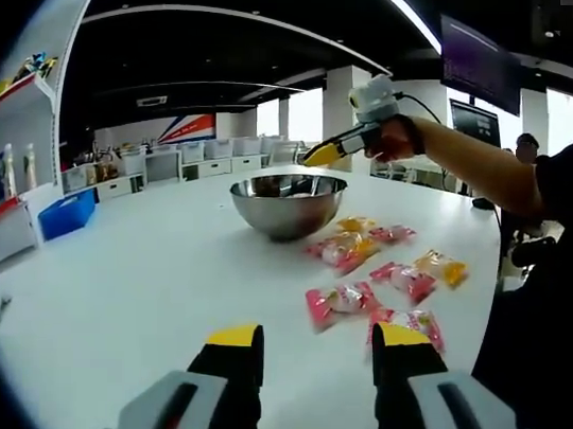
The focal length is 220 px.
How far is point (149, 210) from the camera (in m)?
0.530
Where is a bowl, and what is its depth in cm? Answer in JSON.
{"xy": [285, 207], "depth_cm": 29.1}
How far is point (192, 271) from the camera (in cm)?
26.9
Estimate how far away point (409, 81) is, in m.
4.036
